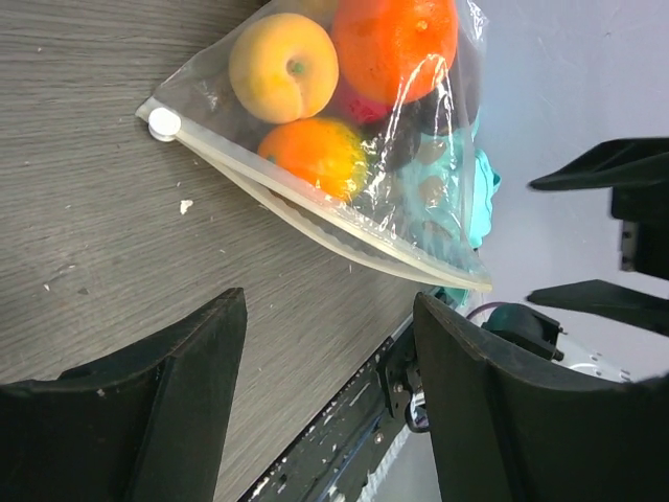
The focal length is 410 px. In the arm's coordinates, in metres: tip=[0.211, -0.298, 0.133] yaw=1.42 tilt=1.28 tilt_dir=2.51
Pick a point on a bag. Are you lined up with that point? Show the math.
Bag: pixel (336, 107)
Going straight down, the gripper lands at: (140, 300)
Offset right in the image ≈ 0.069 m
Offset up in the image ≈ 0.117 m
Image right, in the arm's axes = (cos(yaw), sin(yaw)) = (cos(1.42), sin(1.42)) = (0.150, 0.989)
Image up, in the arm's axes = (-sin(yaw), cos(yaw)) = (-0.989, 0.150)
Move = offset right × image right + offset up × image up = 0.069 × (0.150, 0.989) + 0.117 × (-0.989, 0.150) = (-0.105, 0.086) m
Target = tip + move = (0.211, -0.298) + (-0.105, 0.086) = (0.106, -0.212) m
Distance to move = √((-0.105)² + 0.086²) = 0.136 m
Lined up (within 0.02 m)? 0.136 ≥ 0.02, so no
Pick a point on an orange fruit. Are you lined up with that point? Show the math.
Orange fruit: pixel (395, 46)
Going straight down, the gripper lands at: (140, 300)
Offset right in the image ≈ 0.071 m
Offset up in the image ≈ 0.143 m
Image right, in the arm's axes = (cos(yaw), sin(yaw)) = (cos(1.42), sin(1.42)) = (0.150, 0.989)
Image up, in the arm's axes = (-sin(yaw), cos(yaw)) = (-0.989, 0.150)
Move = offset right × image right + offset up × image up = 0.071 × (0.150, 0.989) + 0.143 × (-0.989, 0.150) = (-0.131, 0.092) m
Target = tip + move = (0.211, -0.298) + (-0.131, 0.092) = (0.080, -0.206) m
Distance to move = √((-0.131)² + 0.092²) = 0.160 m
Lined up (within 0.02 m)? 0.160 ≥ 0.02, so no
